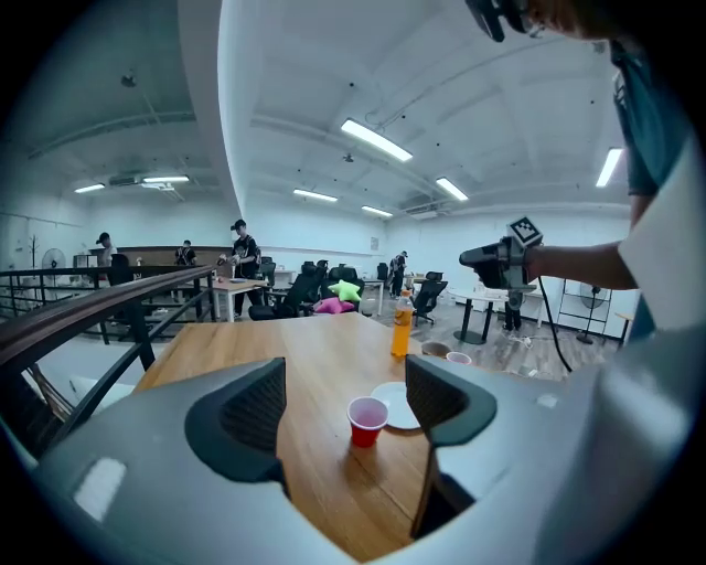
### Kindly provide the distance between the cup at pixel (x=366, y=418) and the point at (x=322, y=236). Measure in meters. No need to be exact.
5.8 m

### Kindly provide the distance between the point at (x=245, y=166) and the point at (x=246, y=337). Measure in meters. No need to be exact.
4.0 m

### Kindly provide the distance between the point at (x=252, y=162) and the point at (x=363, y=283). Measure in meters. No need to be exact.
4.0 m

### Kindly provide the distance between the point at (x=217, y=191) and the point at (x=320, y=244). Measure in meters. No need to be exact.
3.6 m

